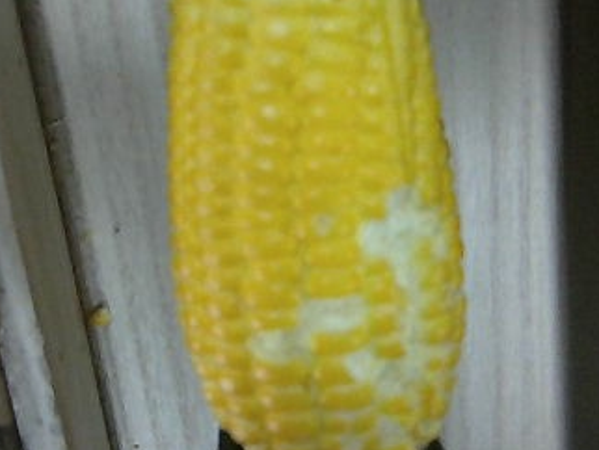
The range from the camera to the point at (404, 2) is 117mm.
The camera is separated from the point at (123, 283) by 224mm.
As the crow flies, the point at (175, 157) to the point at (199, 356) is 29mm.
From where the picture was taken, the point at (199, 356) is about 125mm away.
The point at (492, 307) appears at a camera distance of 239mm.
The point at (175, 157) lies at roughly 121mm from the camera.
